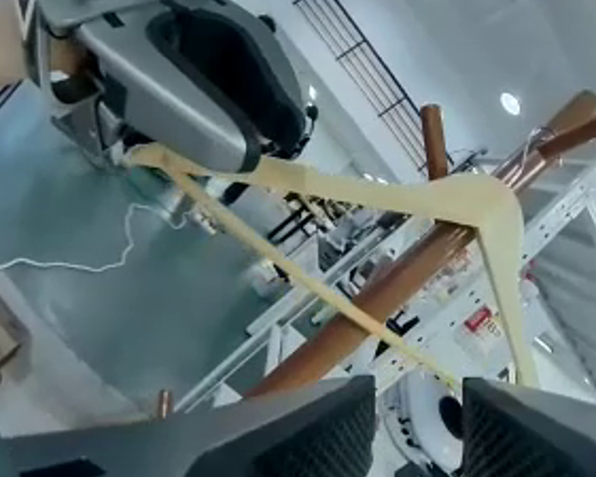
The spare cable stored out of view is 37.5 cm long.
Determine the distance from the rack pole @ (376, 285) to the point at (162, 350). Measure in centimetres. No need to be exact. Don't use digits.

one hundred eighty-four centimetres

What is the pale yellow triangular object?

It is a clothes hanger.

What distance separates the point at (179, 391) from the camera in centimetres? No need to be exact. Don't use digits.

one hundred sixty-eight centimetres

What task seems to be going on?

Handling a hanger at a rack

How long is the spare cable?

37.5 cm

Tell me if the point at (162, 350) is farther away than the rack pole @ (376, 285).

yes

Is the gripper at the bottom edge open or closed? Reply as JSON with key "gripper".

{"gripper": "open"}

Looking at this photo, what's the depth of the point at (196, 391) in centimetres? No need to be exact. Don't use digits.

one hundred twenty-nine centimetres

